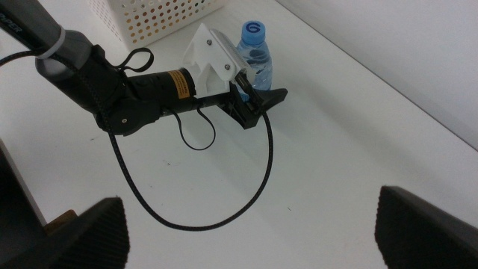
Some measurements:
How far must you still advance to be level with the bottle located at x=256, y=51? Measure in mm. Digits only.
378
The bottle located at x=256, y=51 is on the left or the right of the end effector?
right
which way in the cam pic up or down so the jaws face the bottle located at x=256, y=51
up
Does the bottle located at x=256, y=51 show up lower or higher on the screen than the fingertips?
higher
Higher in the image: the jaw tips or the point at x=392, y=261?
the jaw tips
